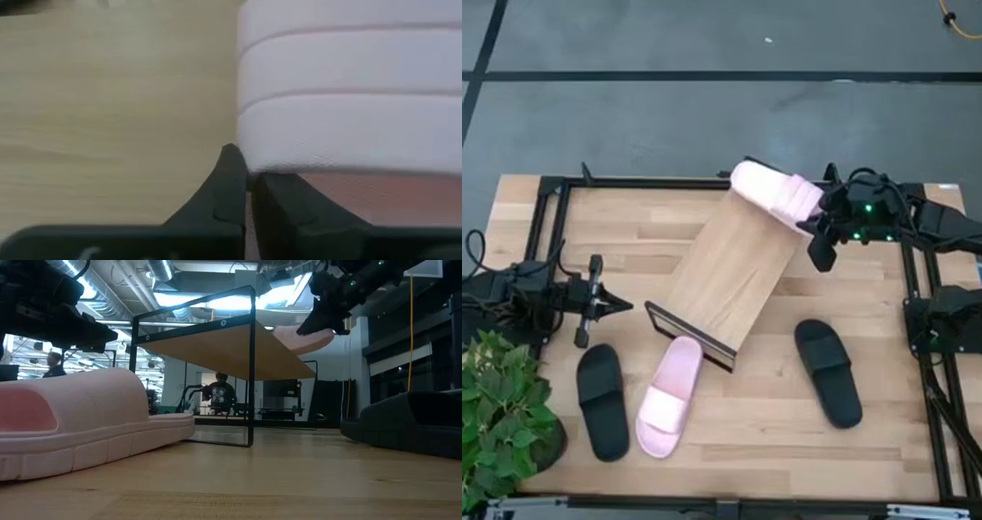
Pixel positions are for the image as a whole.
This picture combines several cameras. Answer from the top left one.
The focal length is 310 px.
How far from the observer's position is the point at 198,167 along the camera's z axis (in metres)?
0.195

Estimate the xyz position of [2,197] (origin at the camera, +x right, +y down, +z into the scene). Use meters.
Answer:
(-0.143, 0.042, 0.190)

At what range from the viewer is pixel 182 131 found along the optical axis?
20.9 cm

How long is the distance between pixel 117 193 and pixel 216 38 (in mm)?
142

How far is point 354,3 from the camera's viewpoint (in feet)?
0.327

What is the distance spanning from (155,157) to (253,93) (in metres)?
0.118

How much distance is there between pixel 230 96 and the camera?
224 millimetres

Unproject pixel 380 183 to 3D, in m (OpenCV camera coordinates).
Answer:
(0.053, 0.019, 0.114)

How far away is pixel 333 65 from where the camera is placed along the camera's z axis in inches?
3.75

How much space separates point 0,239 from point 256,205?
0.171 meters

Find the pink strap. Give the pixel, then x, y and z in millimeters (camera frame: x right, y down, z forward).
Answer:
(381,70), at (44, -18, 94)

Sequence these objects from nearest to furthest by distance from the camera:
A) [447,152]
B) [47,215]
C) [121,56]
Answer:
[447,152], [47,215], [121,56]

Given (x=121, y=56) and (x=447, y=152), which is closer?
(x=447, y=152)

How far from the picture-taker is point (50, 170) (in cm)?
19.8

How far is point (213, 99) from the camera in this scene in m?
0.222

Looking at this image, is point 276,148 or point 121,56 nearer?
point 276,148

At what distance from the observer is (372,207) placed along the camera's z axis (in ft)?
0.377

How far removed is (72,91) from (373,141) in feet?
0.709
